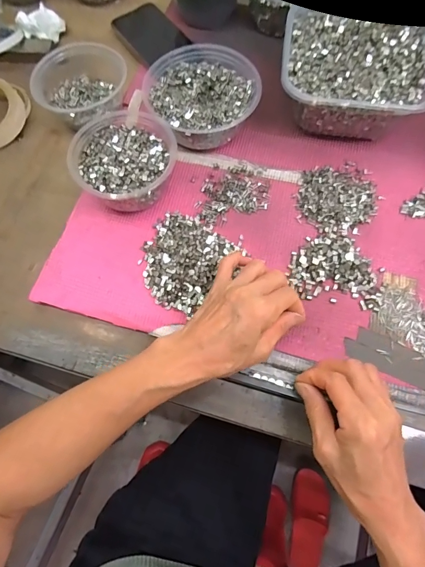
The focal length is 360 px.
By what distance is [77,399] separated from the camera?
30.5 cm

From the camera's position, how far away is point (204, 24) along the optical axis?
21.35 inches

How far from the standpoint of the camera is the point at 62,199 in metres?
0.445

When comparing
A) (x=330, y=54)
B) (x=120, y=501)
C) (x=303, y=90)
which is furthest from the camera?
(x=120, y=501)

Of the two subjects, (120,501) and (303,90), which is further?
(120,501)

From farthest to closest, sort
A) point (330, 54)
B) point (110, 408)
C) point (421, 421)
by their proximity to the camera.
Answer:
1. point (330, 54)
2. point (421, 421)
3. point (110, 408)

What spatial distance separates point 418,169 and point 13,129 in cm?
52.4

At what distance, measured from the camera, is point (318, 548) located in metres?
0.853

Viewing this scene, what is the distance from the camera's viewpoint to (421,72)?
41.7 cm

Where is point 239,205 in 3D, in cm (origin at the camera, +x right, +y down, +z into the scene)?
(3.2, -9.3, 42.8)

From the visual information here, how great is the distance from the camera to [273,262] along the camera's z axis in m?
0.405

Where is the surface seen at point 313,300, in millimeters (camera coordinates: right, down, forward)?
(109, 18, 387)

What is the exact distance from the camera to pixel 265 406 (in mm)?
362

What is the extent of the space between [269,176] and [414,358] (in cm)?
26.0

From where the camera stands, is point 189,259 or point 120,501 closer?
point 189,259

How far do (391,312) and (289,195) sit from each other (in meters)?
0.176

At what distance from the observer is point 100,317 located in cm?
38.8

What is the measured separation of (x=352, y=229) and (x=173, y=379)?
0.265m

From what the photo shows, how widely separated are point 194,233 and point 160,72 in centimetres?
20.7

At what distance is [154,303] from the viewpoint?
15.30 inches

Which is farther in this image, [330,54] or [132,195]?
[330,54]

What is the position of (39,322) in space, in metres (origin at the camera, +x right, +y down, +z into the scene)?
(-0.191, 0.043, 0.398)

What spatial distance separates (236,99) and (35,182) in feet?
0.892
